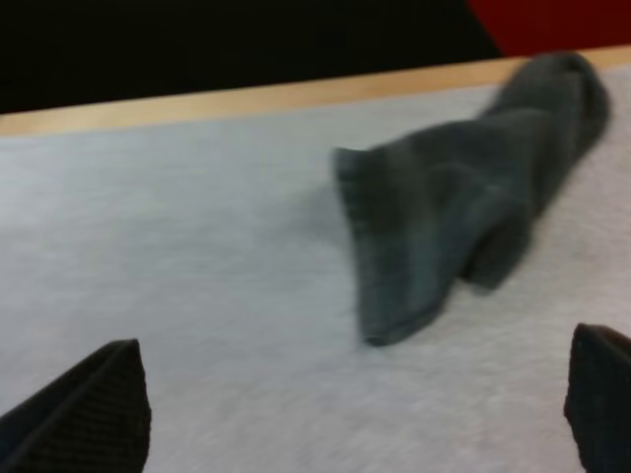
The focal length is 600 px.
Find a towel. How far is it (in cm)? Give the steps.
Location: (463, 211)
Edges: (353, 252), (602, 136)
Size in pixels = √((602 - 353)² + (252 - 136)²) = 275 px
Real size ≈ 20.9 cm
Depth = focal length · real size / size in pixels = 600 · 20.9 / 275 = 45.6 cm
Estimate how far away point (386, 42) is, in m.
0.79
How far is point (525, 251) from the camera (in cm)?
43.2
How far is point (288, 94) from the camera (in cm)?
62.9
